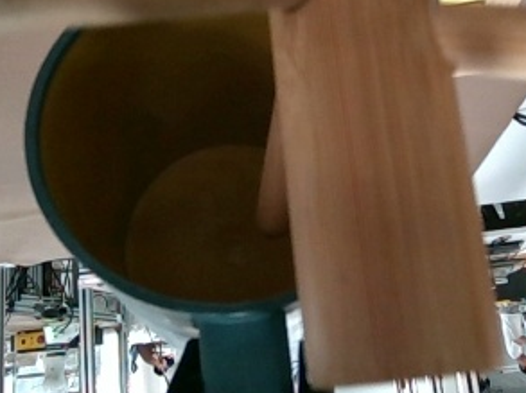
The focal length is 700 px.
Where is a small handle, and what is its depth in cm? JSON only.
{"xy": [245, 377], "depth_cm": 13.0}
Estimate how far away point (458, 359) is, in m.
0.079
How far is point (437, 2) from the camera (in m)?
0.091
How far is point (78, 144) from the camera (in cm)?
15.4
